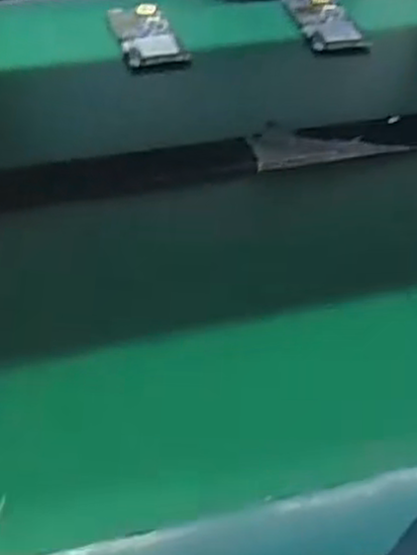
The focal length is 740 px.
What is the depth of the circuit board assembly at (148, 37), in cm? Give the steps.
Opposite edges: (140, 3), (167, 66)
Physical size ≈ 7.4 cm
Size in the image = √((167 - 140)² + (66 - 3)²) = 69 px
Distance from the camera = focal length · physical size / size in the image = 740 · 7.4 / 69 = 79.4 cm
